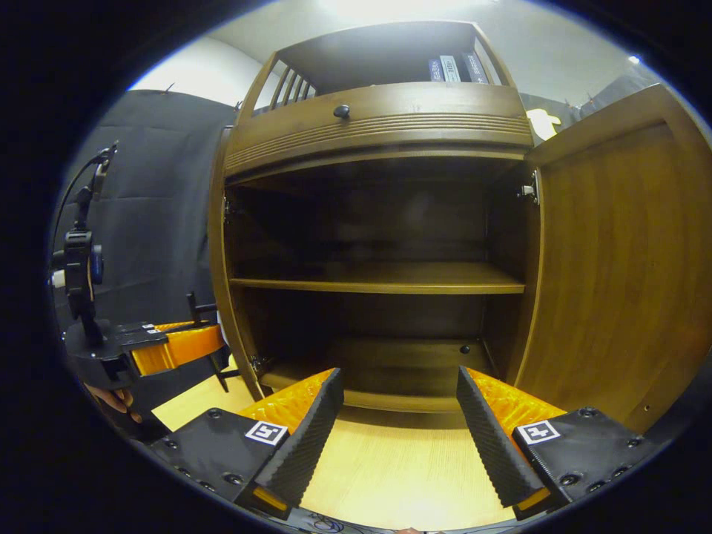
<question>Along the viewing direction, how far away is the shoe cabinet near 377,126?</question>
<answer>around 0.300 m</answer>
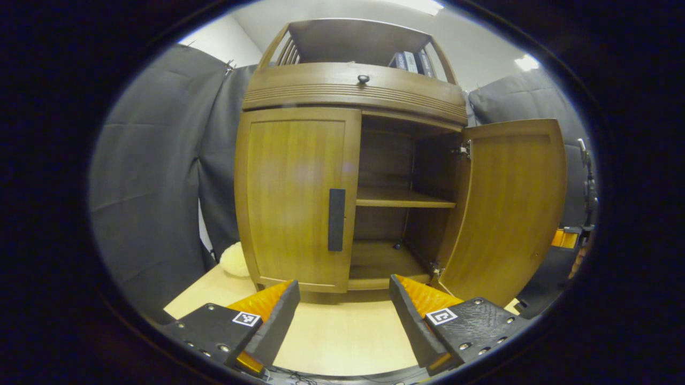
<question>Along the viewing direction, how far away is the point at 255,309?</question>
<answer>around 0.072 m</answer>
